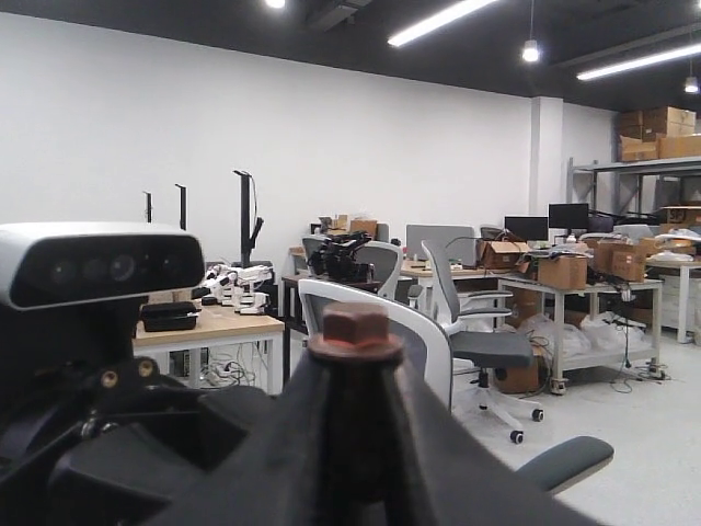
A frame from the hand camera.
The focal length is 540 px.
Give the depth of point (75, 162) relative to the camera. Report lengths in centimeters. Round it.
429
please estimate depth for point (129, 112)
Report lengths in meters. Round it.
4.45
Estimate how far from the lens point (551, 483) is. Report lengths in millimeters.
993
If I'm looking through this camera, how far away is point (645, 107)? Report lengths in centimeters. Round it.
719
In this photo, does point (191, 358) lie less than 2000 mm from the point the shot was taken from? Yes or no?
No
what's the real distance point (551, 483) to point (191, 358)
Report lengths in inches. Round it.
99
